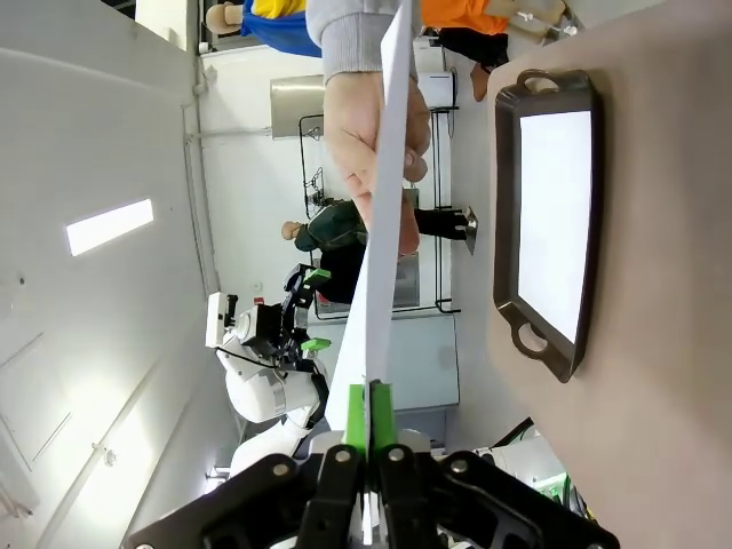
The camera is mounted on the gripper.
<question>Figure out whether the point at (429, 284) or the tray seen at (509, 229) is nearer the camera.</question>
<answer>tray seen at (509, 229)</answer>
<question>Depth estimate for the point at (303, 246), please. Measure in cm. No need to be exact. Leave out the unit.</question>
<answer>369</answer>
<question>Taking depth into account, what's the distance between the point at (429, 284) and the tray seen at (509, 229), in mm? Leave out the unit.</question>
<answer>4043</answer>
